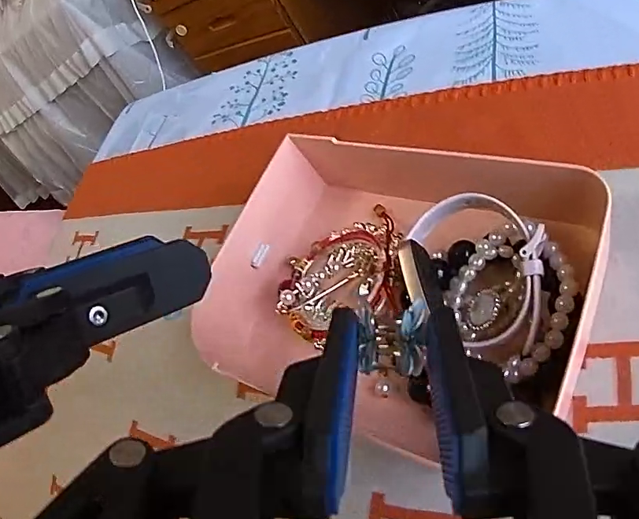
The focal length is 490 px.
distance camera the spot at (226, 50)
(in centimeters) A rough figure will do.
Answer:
Approximately 111 cm.
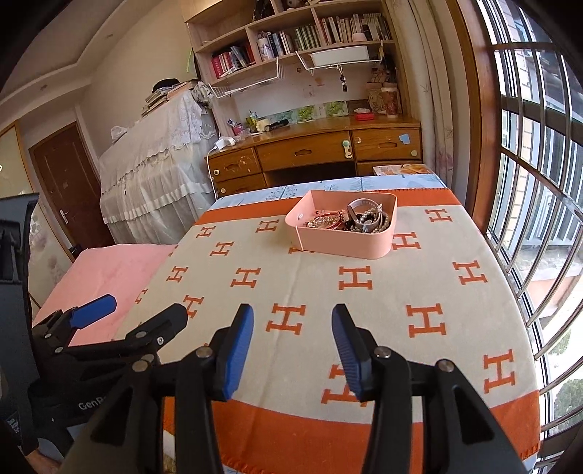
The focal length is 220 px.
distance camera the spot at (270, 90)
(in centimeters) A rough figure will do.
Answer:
Approximately 127 cm.
